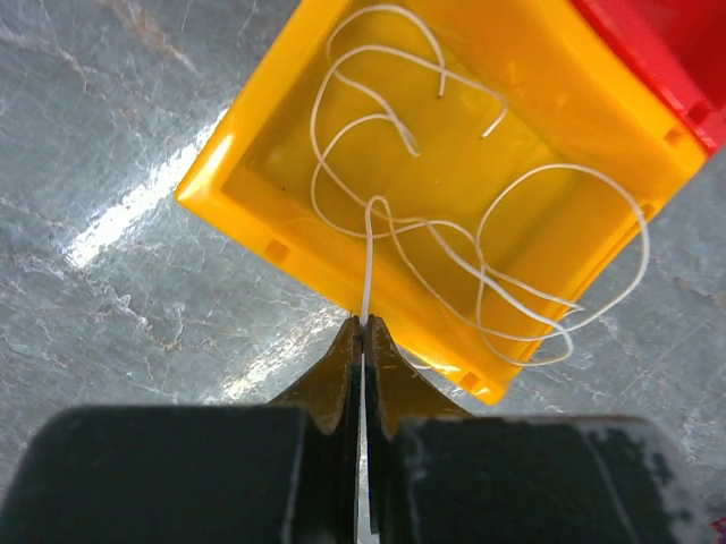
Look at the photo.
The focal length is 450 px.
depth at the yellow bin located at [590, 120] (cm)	17.0
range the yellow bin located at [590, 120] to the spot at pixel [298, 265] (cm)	12.4
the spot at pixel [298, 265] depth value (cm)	14.5
